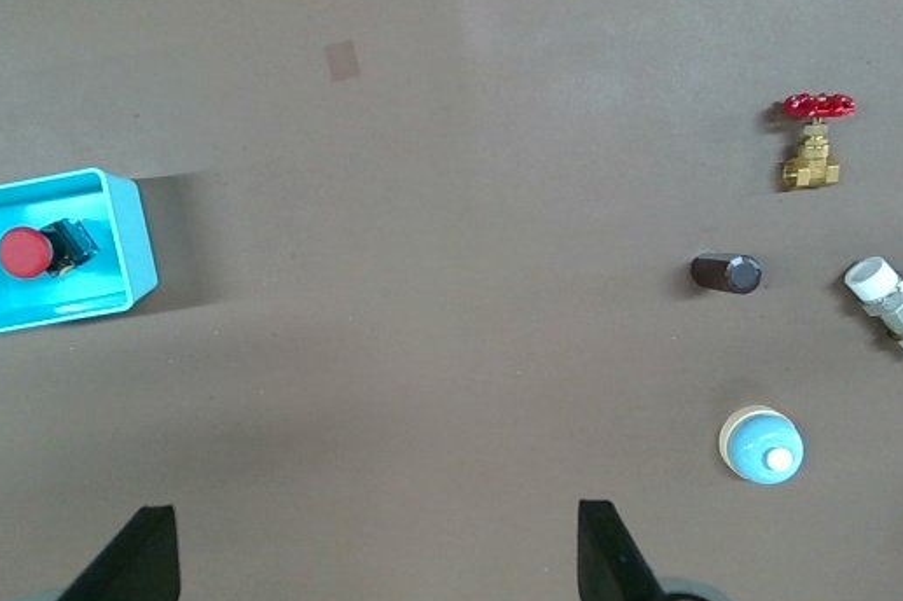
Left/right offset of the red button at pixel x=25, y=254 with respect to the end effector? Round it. Left 28 centimeters.
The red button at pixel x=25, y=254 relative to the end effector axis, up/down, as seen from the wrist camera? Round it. Up 4 centimeters.
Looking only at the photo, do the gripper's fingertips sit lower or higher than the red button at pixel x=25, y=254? Lower.
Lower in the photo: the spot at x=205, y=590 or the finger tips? The spot at x=205, y=590.
